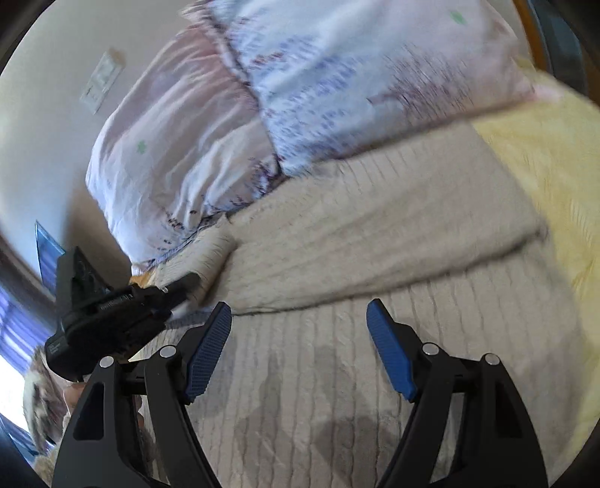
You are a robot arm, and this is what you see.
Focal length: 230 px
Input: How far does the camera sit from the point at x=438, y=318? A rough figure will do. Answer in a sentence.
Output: I'd say 108 mm.
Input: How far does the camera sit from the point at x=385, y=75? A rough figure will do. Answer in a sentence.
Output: I'd say 192 mm.
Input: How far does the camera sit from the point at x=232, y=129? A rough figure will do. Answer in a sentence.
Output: I'd say 318 mm.
